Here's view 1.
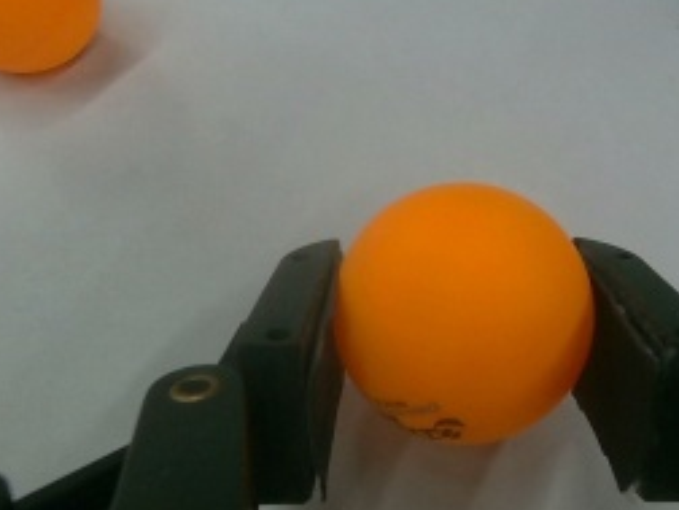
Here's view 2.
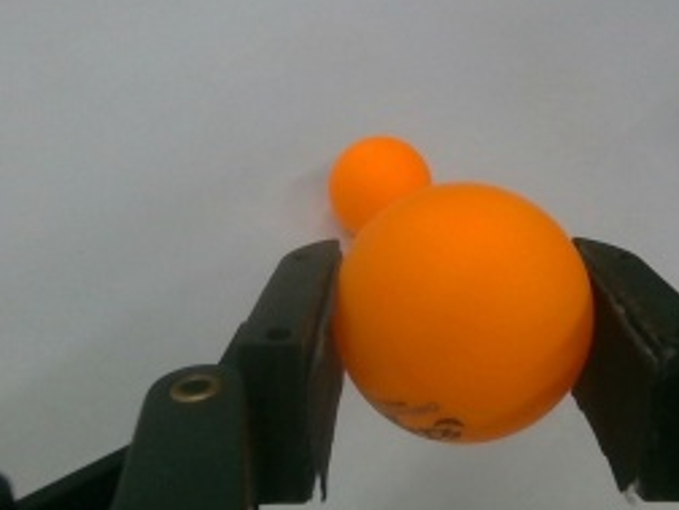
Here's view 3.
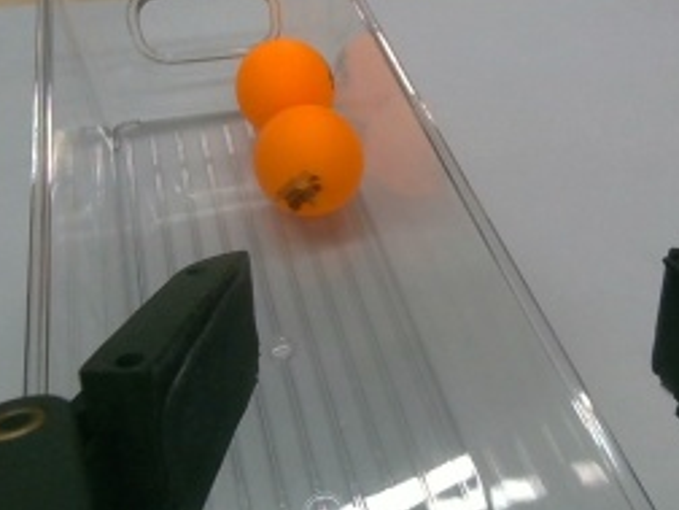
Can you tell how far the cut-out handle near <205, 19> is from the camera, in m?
0.316

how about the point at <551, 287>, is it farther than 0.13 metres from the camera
Yep.

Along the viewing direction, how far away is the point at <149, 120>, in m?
0.266

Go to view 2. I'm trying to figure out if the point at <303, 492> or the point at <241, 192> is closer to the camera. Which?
point at <303, 492>

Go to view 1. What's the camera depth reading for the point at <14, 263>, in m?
0.129

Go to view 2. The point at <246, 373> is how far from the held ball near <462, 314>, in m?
0.027

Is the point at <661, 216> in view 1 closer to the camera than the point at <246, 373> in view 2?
Nope.

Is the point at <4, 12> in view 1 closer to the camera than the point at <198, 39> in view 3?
Yep.

